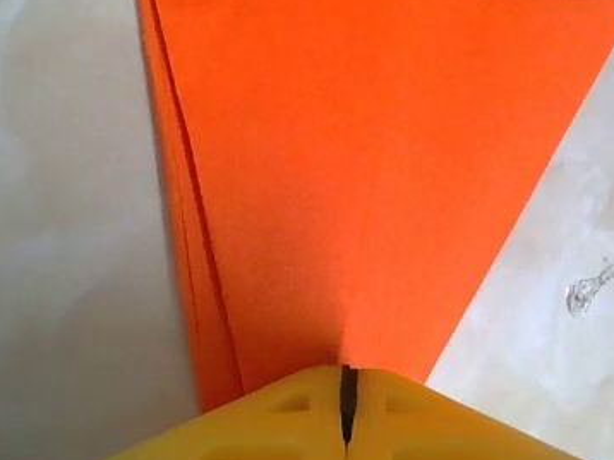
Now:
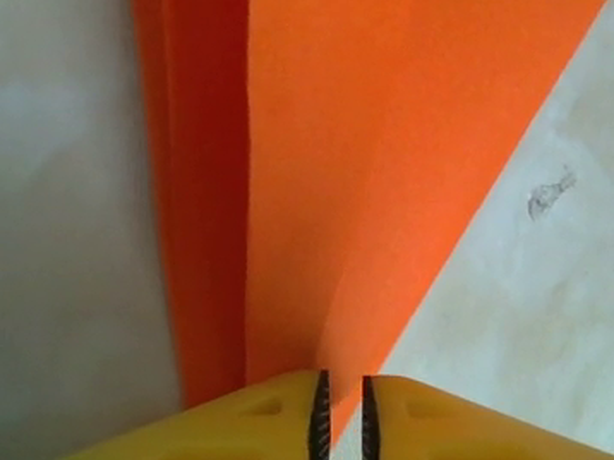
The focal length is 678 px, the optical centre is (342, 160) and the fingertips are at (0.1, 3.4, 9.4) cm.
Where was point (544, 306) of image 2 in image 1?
[591, 403]
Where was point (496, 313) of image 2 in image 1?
[539, 413]
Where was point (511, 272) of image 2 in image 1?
[553, 370]
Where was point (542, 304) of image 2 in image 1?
[589, 401]
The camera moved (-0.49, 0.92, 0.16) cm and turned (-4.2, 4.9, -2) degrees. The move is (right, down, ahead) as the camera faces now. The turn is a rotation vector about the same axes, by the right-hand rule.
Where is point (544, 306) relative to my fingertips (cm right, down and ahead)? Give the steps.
In image 1: (591, 403)
Lens distortion: small
Without the rotation = (591, 403) rotated by (4.2, -4.9, 2) degrees = (515, 350)
Parallax in y = 350 − 306 = 44 px
Pixels from centre = 350 − 160 = 190 px
Depth = (focal length × move down − pixels from centre × move ahead) / parallax = (678 × 0.92 − 190 × 0.16) / 44 = (623.76 − 30.4) / 44 = 593.36 / 44 = 13.5 cm
Right of the camera = (x − centre x) × depth / focal length = (544 − 342) × 13.5 / 678 = 4.0 cm
Down from the camera = (y − centre y) × depth / focal length = (306 − 160) × 13.5 / 678 = 2.9 cm
Offset = (right, down, depth) − fingertips = (4.0, 2.9, 13.5) − (0.1, 3.4, 9.4) = (3.9, -0.5, 4.1) cm
Is that point where the fingertips would close? no
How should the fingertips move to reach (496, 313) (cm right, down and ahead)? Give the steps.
In image 1: (539, 413)
Lens distortion: small
Without the rotation = (539, 413) rotated by (4.2, -4.9, 2) degrees = (466, 359)
Parallax in y = 359 − 313 = 46 px
Pixels from centre = 359 − 160 = 199 px
Depth = (focal length × move down − pixels from centre × move ahead) / parallax = (678 × 0.92 − 199 × 0.16) / 46 = (623.76 − 31.84) / 46 = 591.92 / 46 = 12.9 cm
Right of the camera = (x − centre x) × depth / focal length = (496 − 342) × 12.9 / 678 = 2.9 cm
Down from the camera = (y − centre y) × depth / focal length = (313 − 160) × 12.9 / 678 = 2.9 cm
Offset = (right, down, depth) − fingertips = (2.9, 2.9, 12.9) − (0.1, 3.4, 9.4) = (2.8, -0.5, 3.5) cm
Is that point where the fingertips would close? no
